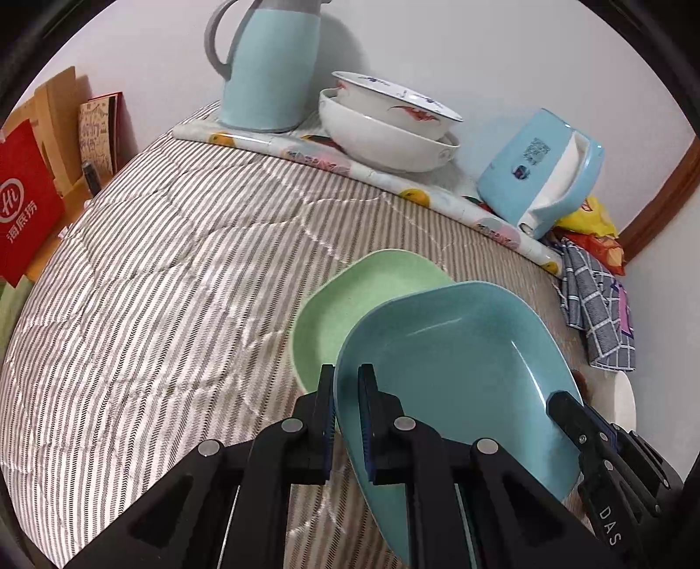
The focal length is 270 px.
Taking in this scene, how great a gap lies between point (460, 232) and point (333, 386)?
279mm

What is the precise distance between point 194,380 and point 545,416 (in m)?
0.231

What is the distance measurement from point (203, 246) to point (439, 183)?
331 mm

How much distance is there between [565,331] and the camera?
0.293 metres

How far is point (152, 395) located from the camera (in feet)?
0.452

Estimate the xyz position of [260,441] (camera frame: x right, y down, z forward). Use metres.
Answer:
(-0.026, 0.041, 0.071)

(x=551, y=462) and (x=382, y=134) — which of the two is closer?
(x=551, y=462)

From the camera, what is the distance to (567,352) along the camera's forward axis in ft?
0.898

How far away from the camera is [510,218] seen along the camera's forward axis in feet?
1.093

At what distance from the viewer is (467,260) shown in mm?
285

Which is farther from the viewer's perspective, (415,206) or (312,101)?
(312,101)

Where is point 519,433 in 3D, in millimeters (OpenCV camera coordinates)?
(111, 83, 131)

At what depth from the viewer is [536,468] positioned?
0.366ft

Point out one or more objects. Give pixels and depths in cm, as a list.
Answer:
- green plate (350, 298): 19.6 cm
- striped bed cover (153, 285): 17.3 cm
- blue plate (455, 372): 15.2 cm

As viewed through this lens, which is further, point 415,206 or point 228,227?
point 415,206

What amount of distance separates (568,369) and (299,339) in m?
0.173

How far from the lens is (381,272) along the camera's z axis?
205 millimetres

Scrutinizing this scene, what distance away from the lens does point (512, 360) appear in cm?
15.2
